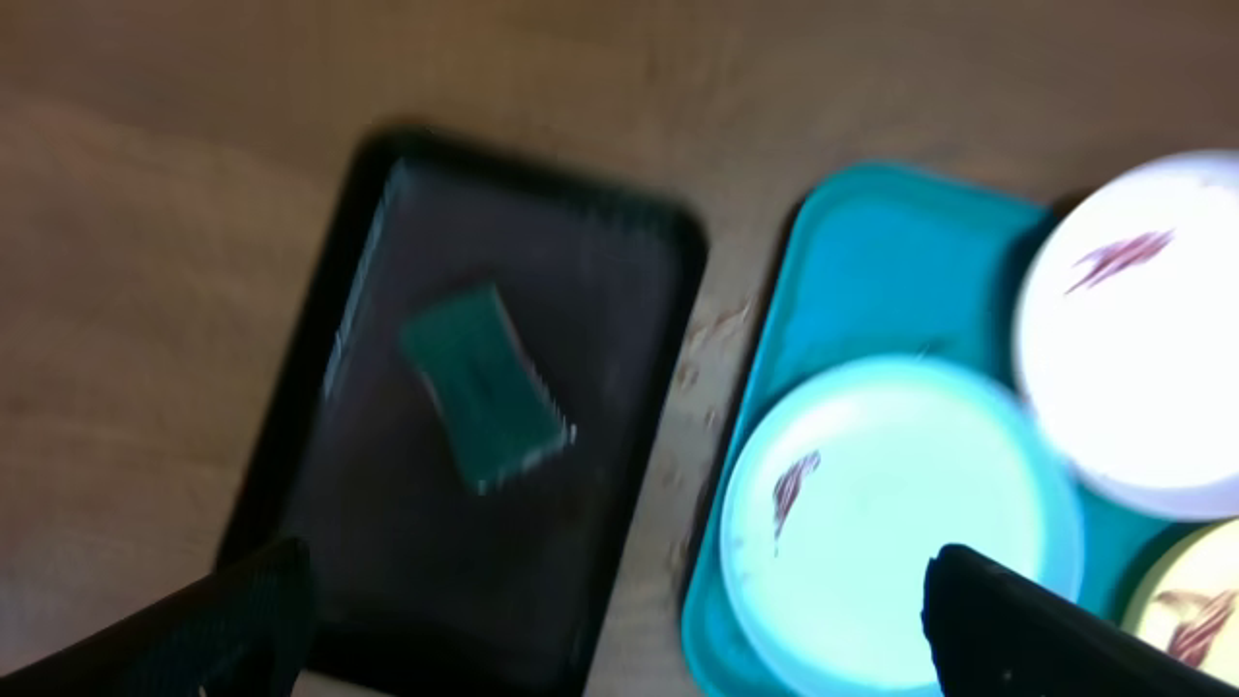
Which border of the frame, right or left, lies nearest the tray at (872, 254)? Right
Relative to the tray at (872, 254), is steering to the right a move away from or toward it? Toward
